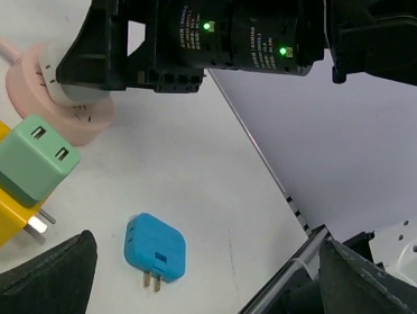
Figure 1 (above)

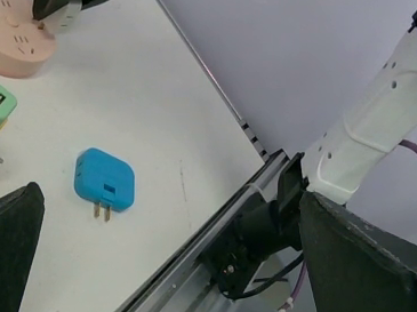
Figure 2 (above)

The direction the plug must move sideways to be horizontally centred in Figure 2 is right.
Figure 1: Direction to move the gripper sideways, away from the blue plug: right.
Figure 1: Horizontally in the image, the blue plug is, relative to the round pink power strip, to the right.
